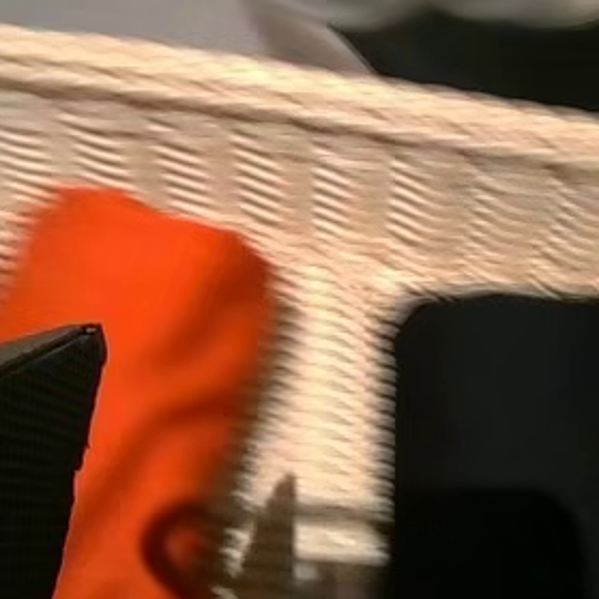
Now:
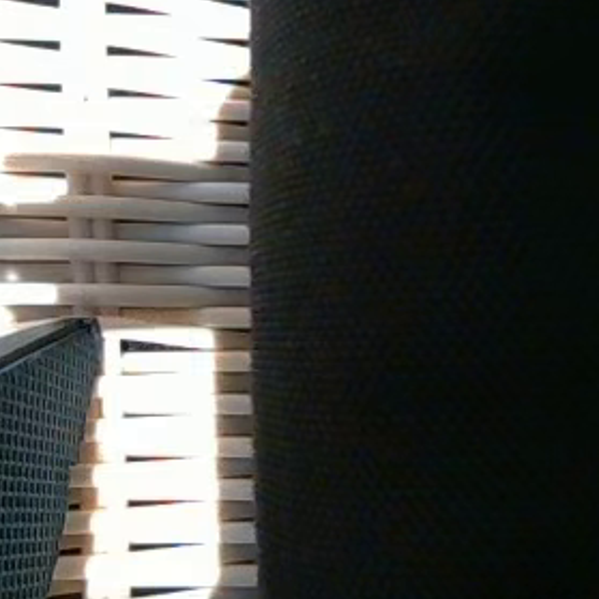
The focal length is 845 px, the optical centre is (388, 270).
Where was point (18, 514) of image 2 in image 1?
on the gripper
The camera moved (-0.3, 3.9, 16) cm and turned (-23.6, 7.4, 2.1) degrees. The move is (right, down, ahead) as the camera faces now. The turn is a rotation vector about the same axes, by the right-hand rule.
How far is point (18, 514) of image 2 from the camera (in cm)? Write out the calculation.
Match in image 1: it moves with the camera, so can't triangulate
Estimated depth ≈ 8.6 cm
